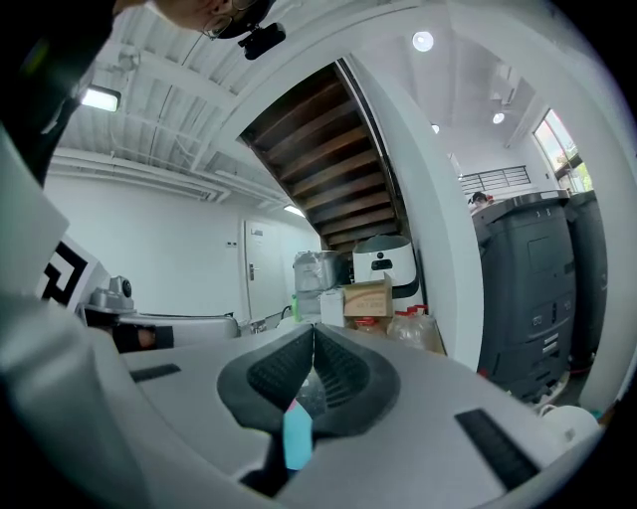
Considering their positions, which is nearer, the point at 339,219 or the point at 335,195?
the point at 335,195

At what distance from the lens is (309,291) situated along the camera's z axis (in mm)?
1573

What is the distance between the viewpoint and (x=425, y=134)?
15.70 inches

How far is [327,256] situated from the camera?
5.140 feet

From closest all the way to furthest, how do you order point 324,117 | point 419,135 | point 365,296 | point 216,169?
point 419,135 → point 365,296 → point 324,117 → point 216,169

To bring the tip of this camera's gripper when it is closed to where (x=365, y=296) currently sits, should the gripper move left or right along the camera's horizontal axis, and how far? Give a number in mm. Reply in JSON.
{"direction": "right", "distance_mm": 327}

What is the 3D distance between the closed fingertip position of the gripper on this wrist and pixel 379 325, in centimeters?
97.5

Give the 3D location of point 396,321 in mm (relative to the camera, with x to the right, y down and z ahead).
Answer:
(471, 425, 793)

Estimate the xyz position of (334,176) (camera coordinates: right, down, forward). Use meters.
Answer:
(0.195, -0.864, 1.630)

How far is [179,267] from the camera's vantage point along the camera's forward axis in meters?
1.760

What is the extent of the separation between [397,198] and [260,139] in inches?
78.18

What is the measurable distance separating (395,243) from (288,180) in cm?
150.0

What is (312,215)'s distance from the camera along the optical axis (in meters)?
2.266

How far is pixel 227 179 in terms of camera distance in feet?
6.221

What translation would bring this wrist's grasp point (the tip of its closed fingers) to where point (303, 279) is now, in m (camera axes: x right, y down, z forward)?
(-0.156, 0.261, 1.497)

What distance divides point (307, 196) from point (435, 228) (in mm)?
1770

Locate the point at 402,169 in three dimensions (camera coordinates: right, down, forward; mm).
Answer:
(697, -673, 1056)

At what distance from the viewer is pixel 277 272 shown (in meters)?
3.179

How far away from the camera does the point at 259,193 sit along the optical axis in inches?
95.46

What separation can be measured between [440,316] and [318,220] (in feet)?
6.354

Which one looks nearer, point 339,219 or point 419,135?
point 419,135

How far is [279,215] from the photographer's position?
3494mm

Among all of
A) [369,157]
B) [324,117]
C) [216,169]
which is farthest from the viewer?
[216,169]

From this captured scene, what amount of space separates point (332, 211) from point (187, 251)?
2.305 metres

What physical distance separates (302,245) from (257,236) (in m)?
1.309

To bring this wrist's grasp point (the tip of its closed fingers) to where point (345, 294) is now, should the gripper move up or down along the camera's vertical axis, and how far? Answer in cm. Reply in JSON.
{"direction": "down", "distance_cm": 26.6}

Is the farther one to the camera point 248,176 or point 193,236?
point 248,176
